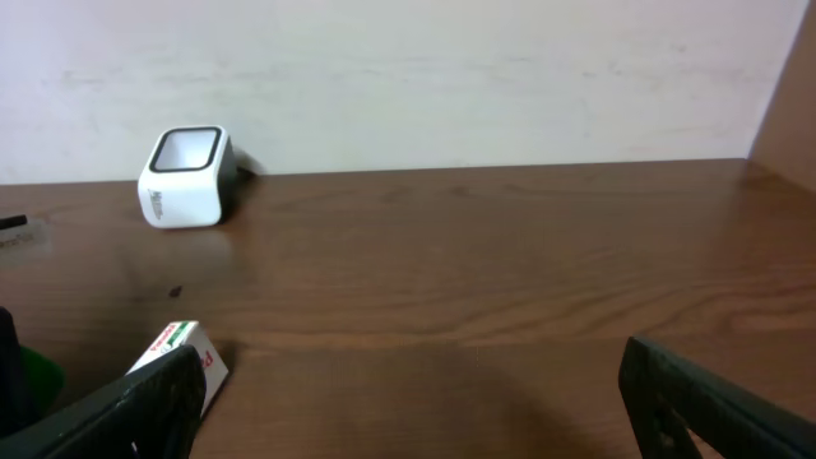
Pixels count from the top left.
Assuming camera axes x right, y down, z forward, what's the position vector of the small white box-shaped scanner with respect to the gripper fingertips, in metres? (-0.241, -0.091, 0.365)
